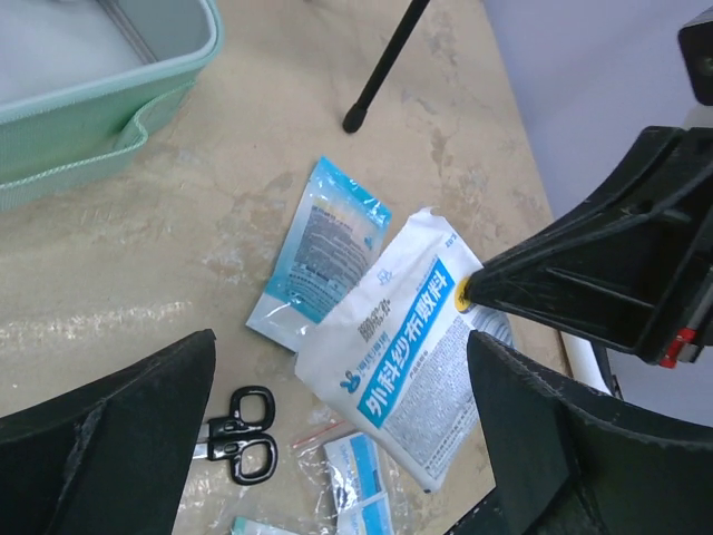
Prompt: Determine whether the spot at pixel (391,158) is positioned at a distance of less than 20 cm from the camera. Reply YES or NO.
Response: NO

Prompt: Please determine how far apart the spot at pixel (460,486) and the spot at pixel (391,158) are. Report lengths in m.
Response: around 0.338 m

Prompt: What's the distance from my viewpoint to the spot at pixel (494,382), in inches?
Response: around 4.7 in

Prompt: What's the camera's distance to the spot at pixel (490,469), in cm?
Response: around 44.8 cm

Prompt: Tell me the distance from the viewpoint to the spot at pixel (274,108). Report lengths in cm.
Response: around 37.7 cm

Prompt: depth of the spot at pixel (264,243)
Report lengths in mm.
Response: around 334 mm

